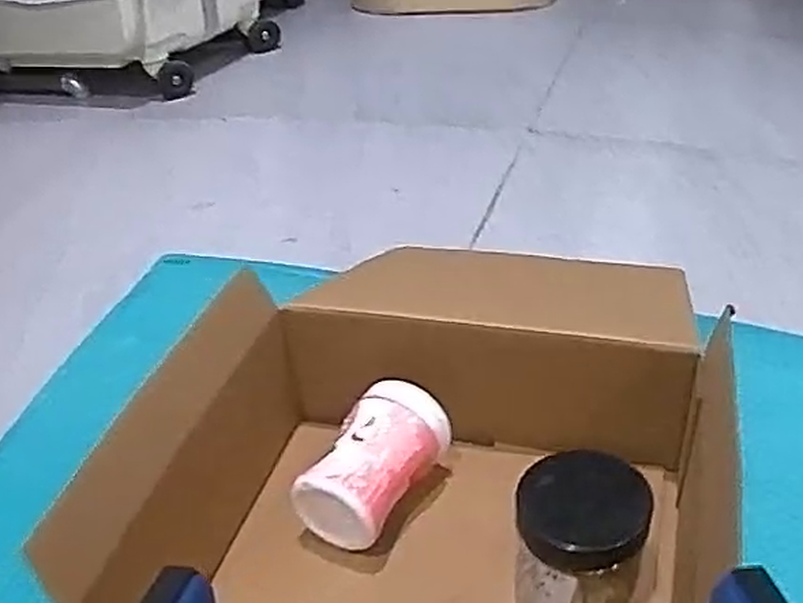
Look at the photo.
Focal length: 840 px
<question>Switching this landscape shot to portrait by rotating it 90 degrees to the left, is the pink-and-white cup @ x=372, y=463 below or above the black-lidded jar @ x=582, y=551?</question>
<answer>below</answer>
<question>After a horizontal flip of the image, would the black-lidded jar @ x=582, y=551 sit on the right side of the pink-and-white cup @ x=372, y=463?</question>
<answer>no</answer>
